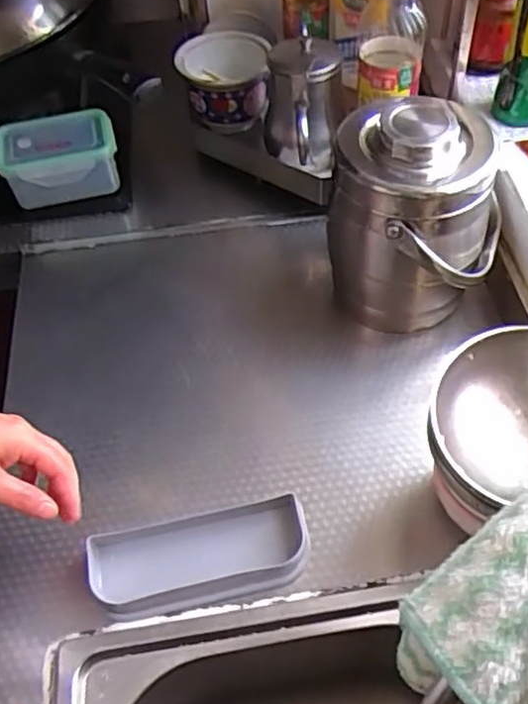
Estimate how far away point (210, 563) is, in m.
0.557
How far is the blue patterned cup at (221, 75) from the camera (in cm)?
88.8
